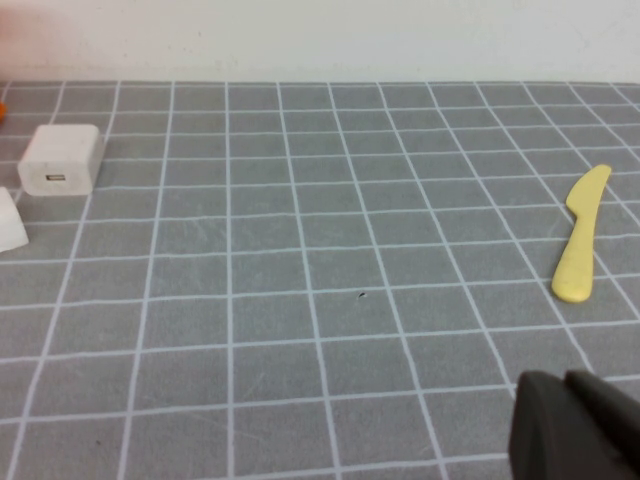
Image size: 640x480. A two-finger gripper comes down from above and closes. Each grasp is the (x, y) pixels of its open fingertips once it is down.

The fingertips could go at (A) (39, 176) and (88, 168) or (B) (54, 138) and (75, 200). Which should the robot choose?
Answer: B

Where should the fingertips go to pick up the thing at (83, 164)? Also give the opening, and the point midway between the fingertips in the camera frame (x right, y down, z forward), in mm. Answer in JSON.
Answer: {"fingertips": [[1, 185], [122, 160]], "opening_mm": 84, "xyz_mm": [-186, -59, 448]}

